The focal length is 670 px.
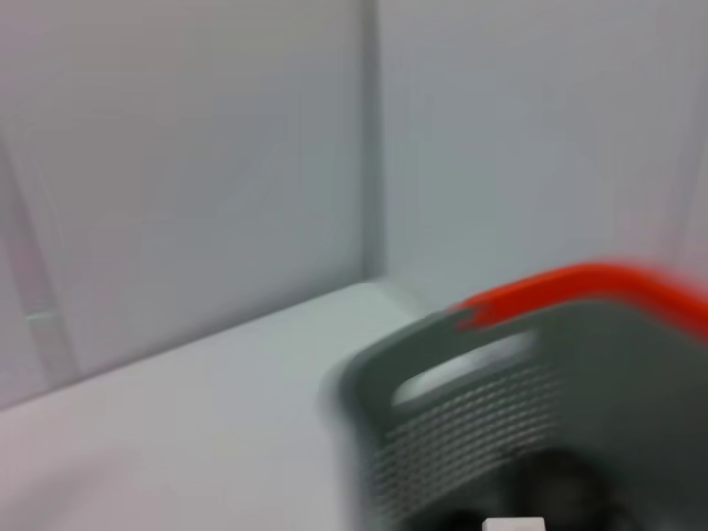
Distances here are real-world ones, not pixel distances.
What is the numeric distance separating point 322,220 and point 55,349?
0.327 m

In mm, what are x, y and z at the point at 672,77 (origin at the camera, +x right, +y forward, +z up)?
(198, 431, 121)

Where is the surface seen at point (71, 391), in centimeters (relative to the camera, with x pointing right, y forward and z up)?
(-29.5, 68.9, -12.6)

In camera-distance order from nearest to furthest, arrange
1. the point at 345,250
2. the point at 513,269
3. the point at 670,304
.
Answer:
the point at 670,304, the point at 513,269, the point at 345,250

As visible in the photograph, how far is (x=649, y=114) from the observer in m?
0.452

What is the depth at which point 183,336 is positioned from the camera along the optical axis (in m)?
0.775

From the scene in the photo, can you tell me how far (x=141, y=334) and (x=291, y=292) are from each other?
0.608 feet

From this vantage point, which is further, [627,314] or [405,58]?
[405,58]

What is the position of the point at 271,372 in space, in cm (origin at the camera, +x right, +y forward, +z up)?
(-9.4, 70.1, -10.9)

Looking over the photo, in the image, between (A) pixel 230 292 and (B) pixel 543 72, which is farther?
(A) pixel 230 292

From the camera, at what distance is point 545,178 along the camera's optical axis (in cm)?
54.5

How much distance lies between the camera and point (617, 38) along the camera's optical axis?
0.457 meters

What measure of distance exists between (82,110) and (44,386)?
0.946ft

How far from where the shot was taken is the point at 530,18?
0.515 m

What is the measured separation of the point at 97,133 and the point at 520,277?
1.370 ft

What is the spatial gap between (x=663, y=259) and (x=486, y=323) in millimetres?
130

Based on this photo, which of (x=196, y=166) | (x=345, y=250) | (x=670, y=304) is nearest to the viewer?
(x=670, y=304)

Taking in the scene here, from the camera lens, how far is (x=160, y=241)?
72.1 centimetres

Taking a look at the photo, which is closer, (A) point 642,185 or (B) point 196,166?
(A) point 642,185

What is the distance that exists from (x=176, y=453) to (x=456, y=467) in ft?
0.834

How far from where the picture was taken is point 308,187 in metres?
0.788

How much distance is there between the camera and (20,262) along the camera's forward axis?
0.655 metres

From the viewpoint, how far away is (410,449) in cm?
49.0
